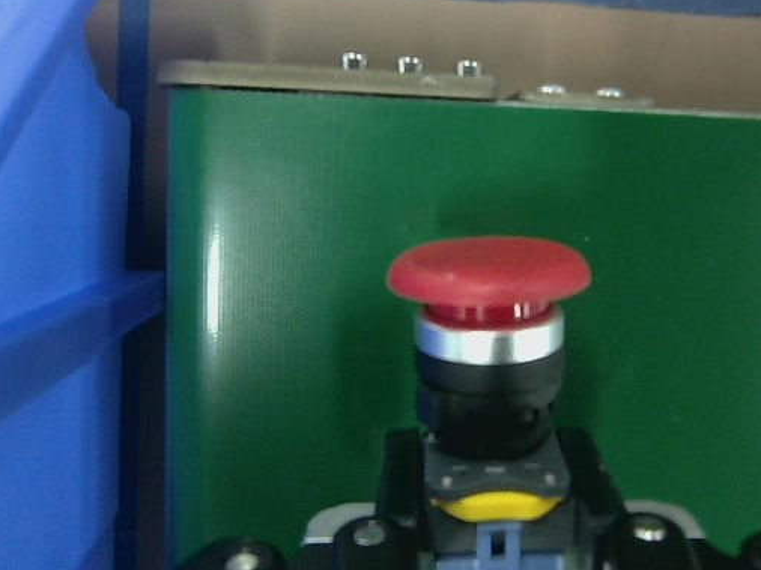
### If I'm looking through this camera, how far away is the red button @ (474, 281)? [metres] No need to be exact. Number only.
0.13

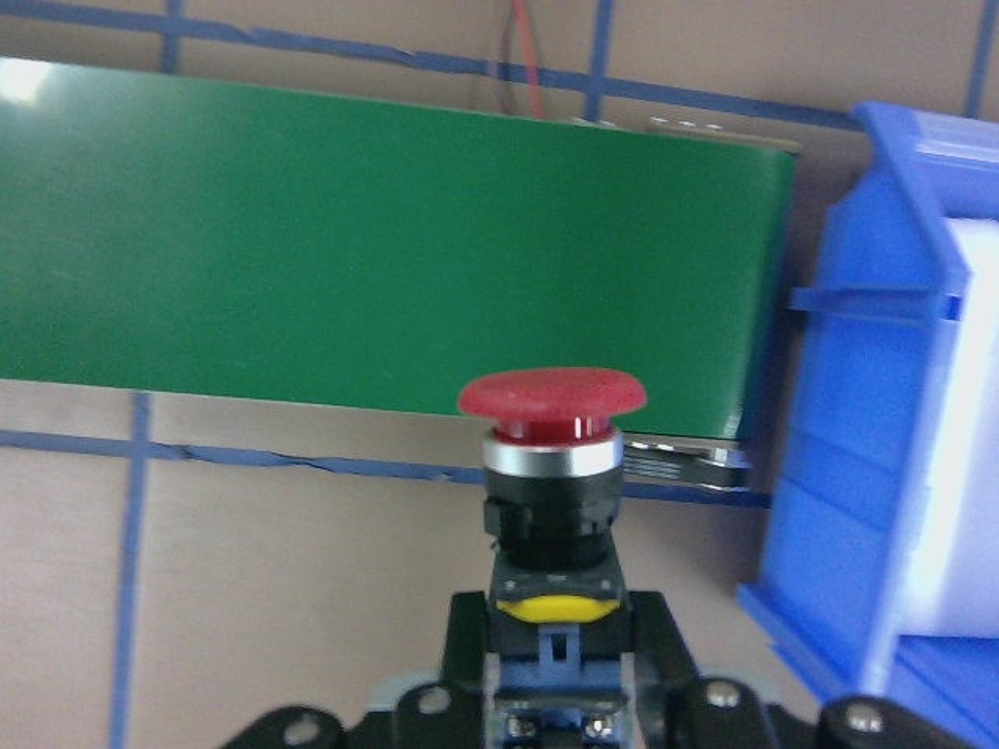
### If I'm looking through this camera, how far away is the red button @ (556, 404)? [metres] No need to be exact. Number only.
0.15

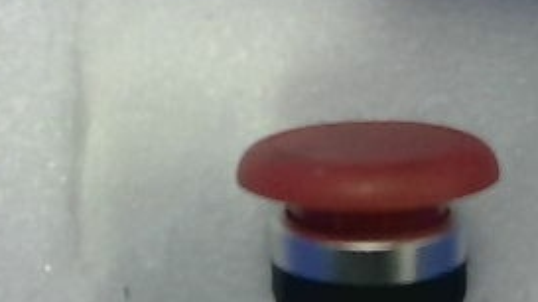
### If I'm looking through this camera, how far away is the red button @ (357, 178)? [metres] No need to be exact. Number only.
0.13

